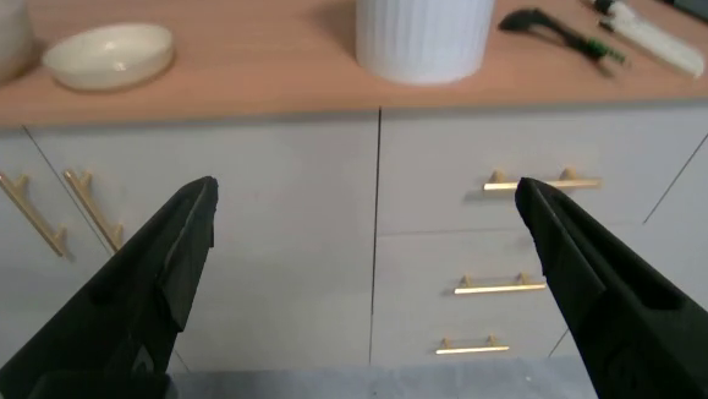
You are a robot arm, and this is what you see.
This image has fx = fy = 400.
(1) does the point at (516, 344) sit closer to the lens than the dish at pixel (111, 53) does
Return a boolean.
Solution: false
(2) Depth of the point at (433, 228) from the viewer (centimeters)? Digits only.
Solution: 50.7
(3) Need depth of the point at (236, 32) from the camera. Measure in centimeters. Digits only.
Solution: 45.0
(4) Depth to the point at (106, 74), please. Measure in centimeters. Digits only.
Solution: 34.4
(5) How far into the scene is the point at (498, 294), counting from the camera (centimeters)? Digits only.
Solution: 62.5
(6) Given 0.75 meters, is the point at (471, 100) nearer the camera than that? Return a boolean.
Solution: true
